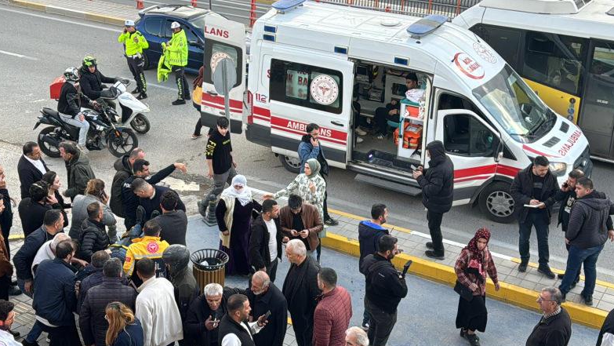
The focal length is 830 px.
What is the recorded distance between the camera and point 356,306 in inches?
401

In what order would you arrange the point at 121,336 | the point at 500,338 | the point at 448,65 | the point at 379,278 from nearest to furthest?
the point at 121,336 → the point at 379,278 → the point at 500,338 → the point at 448,65

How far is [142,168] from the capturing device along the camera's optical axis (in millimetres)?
9717

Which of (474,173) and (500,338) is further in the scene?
(474,173)

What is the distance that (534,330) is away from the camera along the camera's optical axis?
300 inches

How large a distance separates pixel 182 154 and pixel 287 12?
10.6 ft

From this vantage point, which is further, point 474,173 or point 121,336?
point 474,173

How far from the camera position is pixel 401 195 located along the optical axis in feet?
44.2

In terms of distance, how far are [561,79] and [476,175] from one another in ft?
10.3

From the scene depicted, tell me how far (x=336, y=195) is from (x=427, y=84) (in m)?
2.44

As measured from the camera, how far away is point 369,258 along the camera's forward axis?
8.38 meters

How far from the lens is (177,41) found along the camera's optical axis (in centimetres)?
1665

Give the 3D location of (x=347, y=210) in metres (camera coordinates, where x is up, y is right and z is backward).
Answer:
(-0.59, 0.63, -12.99)

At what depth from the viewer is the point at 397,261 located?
436 inches

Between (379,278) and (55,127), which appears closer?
(379,278)

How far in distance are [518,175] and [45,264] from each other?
5.91 m

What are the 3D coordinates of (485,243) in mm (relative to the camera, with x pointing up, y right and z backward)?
(-745, 1882, -8854)

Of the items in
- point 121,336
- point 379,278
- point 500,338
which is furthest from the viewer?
point 500,338

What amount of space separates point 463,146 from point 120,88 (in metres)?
6.25

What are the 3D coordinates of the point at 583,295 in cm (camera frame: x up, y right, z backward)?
(-147, 331, -1010)

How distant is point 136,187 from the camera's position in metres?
9.32

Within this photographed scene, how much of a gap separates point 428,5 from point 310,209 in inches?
573

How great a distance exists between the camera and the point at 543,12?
1418 centimetres
